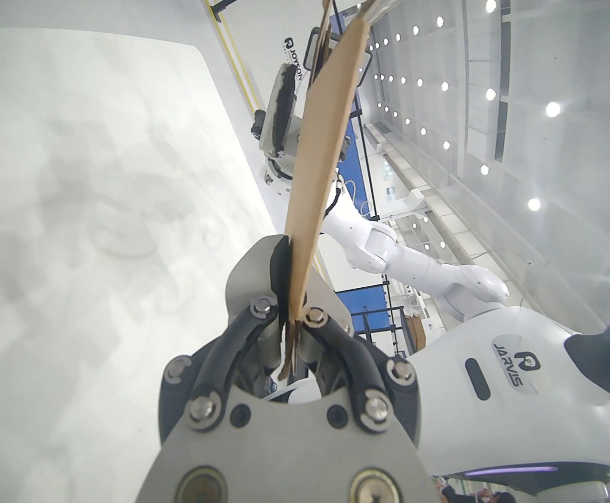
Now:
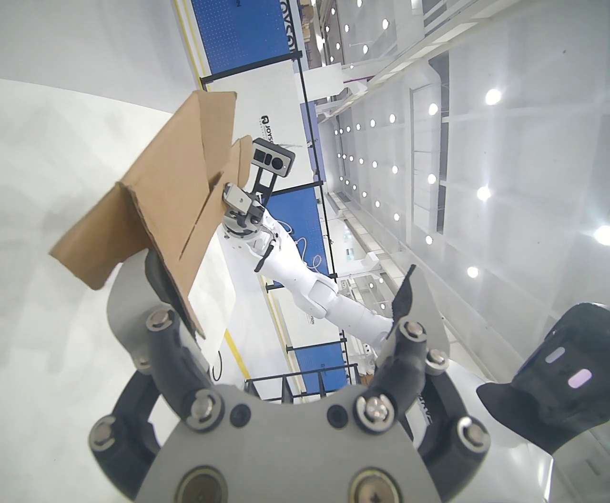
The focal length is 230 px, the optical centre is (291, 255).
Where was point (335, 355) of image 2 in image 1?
[377, 296]
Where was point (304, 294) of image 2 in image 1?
[360, 245]
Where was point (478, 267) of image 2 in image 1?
[541, 199]
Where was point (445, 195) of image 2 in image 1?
[506, 114]
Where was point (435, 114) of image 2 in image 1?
[493, 11]
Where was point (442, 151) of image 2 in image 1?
[504, 58]
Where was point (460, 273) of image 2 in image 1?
[519, 206]
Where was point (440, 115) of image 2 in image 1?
[500, 12]
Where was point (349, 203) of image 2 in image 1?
[389, 134]
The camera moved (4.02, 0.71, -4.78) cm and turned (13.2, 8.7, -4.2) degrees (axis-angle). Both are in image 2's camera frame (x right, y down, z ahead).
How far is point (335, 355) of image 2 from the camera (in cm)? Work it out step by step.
Same point in image 1: (377, 296)
Lens distortion: small
Without the rotation = (377, 296) rotated by (-13.2, -8.7, 4.2) degrees = (338, 356)
Parallax in x = 338 − 335 = 3 px, too small to triangulate
Depth ≈ 379.3 cm
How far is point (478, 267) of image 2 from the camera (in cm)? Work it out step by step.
Same point in image 1: (541, 199)
Lens distortion: too large to triangulate
Depth ≈ 372.1 cm
